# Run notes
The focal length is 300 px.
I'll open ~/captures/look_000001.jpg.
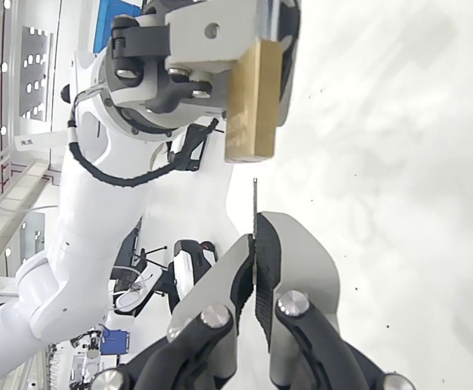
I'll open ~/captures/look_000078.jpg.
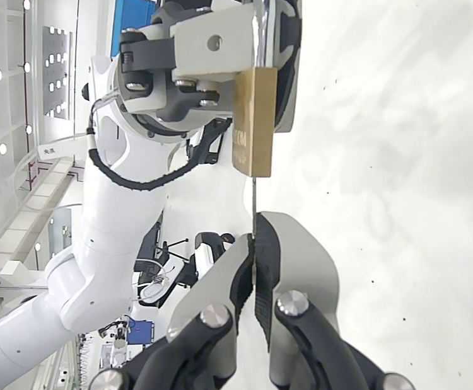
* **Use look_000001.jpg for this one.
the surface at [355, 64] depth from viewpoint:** 306 millimetres
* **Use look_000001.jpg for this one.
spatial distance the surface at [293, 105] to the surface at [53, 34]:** 6493 millimetres
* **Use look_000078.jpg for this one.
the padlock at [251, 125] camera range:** 100 millimetres
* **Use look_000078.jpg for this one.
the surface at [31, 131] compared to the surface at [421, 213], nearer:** the surface at [421, 213]
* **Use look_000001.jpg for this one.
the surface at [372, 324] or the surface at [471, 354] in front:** the surface at [471, 354]
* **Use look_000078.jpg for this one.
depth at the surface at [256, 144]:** 101 millimetres
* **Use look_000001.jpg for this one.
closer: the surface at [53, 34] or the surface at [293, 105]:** the surface at [293, 105]
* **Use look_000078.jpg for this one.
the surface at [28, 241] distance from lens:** 5016 millimetres
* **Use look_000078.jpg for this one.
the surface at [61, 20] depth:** 5469 millimetres
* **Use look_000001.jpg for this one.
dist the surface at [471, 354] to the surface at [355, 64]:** 264 millimetres
